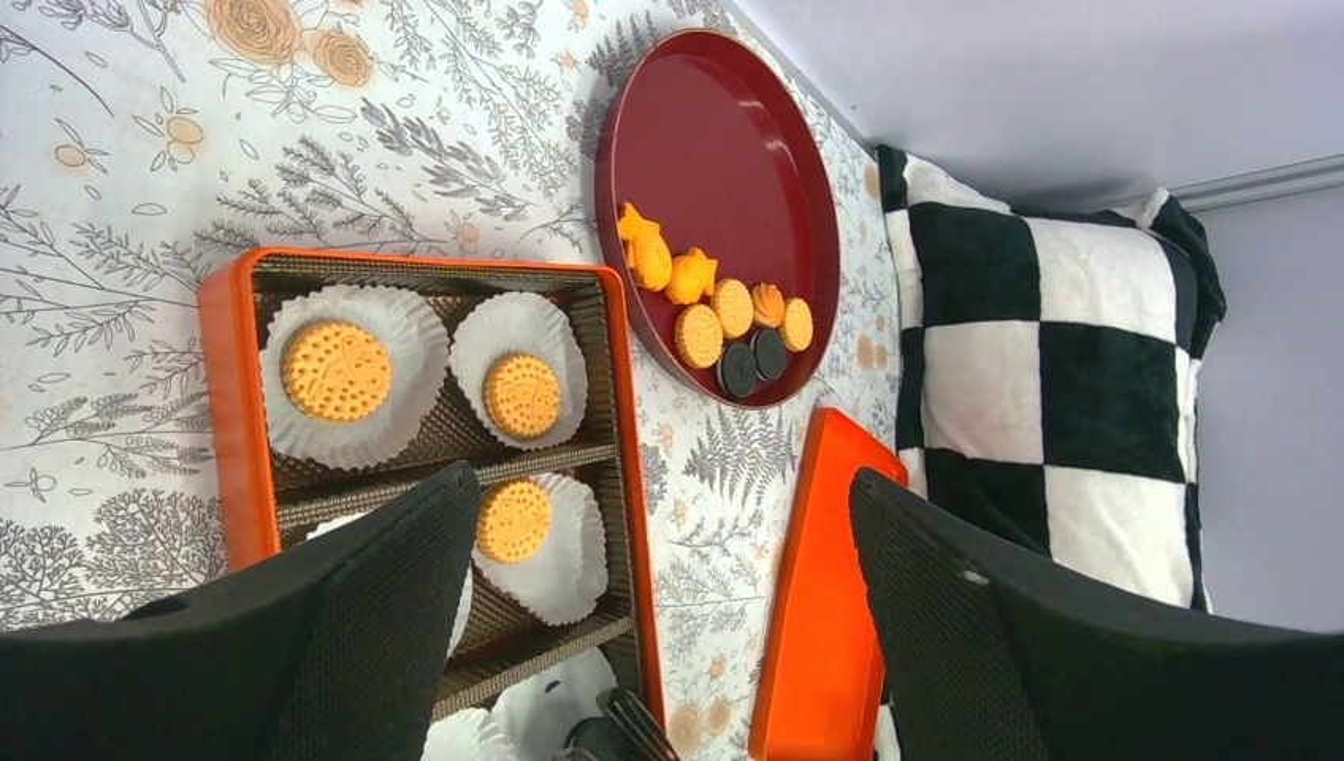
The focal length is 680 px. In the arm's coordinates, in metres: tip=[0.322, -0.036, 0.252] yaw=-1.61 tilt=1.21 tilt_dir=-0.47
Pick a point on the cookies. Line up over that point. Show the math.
Cookies: pixel (338, 370)
Where the gripper would land: (282, 475)
Offset right in the image ~ 0.017 m
Offset up in the image ~ 0.049 m
Image right, in the arm's axes = (cos(yaw), sin(yaw)) = (cos(-1.61), sin(-1.61)) = (-0.039, -0.999)
Image up, in the arm's axes = (-sin(yaw), cos(yaw)) = (0.999, -0.039)
Move = offset right * image right + offset up * image up = 0.017 * (-0.039, -0.999) + 0.049 * (0.999, -0.039) = (0.048, -0.019) m
Target = tip + move = (0.322, -0.036) + (0.048, -0.019) = (0.370, -0.055) m
Length of the move = sqrt(0.048**2 + (-0.019)**2) = 0.052 m
Lined up before the move (within 0.02 m)? 0.052 >= 0.02, so no
